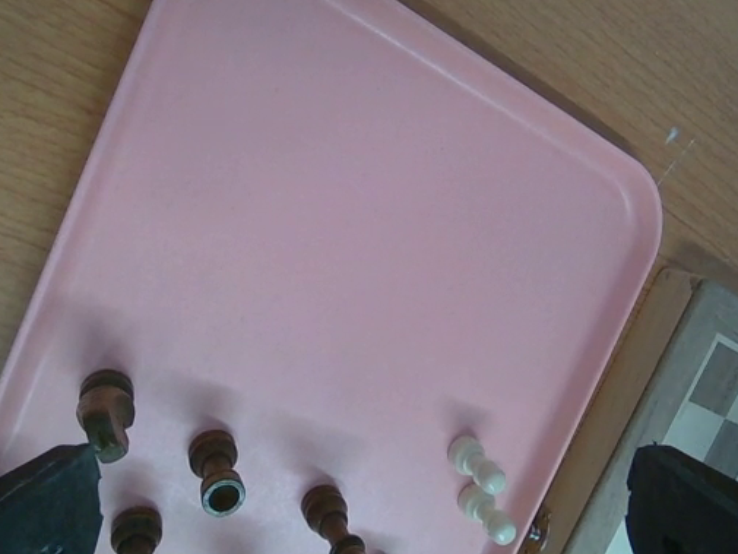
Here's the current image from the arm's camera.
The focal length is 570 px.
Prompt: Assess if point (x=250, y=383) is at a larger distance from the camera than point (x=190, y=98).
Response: yes

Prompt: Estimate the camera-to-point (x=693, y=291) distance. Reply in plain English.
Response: 25.6 cm or so.

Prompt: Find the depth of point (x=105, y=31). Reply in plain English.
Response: Its depth is about 16.9 cm.

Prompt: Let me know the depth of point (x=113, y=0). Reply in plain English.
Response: It's 16.8 cm away.

